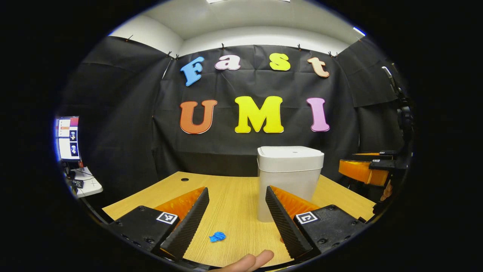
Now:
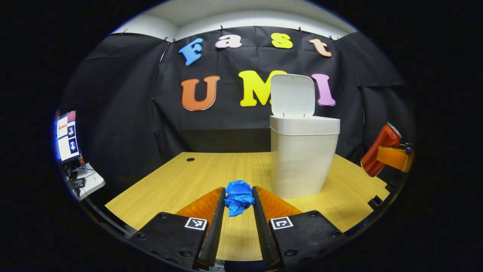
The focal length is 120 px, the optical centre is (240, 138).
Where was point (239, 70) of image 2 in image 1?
[236, 95]
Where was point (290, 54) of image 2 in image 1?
[287, 77]
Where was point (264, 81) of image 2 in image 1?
[259, 107]
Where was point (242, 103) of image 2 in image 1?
[236, 130]
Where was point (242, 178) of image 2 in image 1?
[230, 201]
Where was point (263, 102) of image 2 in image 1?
[257, 130]
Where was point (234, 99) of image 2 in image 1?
[229, 125]
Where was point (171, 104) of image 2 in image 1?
[170, 124]
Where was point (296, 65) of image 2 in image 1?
[292, 89]
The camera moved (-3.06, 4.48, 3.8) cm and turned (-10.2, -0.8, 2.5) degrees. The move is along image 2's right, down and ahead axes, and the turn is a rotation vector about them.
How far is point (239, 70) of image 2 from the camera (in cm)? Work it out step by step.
Match in image 1: (236, 95)
Lens distortion: too large to triangulate
Estimated depth ~ 71.7 cm
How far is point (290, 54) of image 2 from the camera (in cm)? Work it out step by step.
Match in image 1: (287, 77)
Lens distortion: too large to triangulate
Estimated depth ~ 66.2 cm
